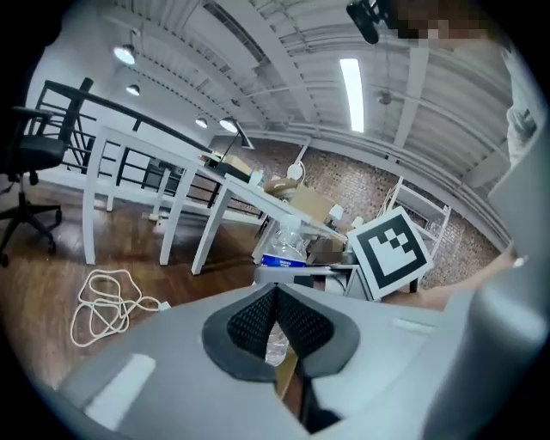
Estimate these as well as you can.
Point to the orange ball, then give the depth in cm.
can't see any orange ball

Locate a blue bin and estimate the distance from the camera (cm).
not in this picture

Which object has the greater depth, point (365, 200) or the bottle?
point (365, 200)

Straight-line distance, point (232, 112) to point (287, 279)?
approximately 582 cm

What is the distance between the camera and point (321, 119)?
approximately 255 cm

